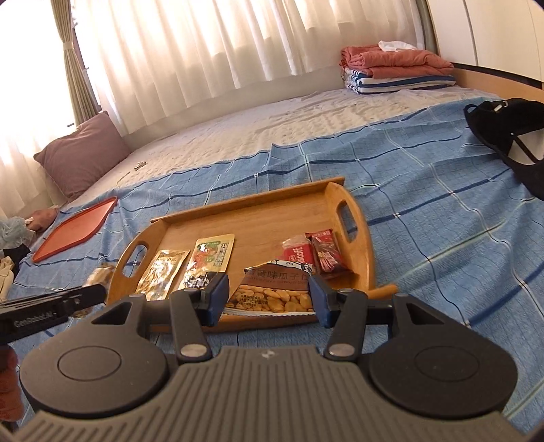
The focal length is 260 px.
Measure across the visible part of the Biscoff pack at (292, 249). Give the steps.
True span ≈ 3.9 cm
Edge pixels: (282, 249), (312, 250)
Apparent span = sqrt((312 - 282)^2 + (250 - 249)^2) = 30 px
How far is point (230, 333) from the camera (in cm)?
24.5
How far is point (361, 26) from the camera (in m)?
1.152
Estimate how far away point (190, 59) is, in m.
1.292
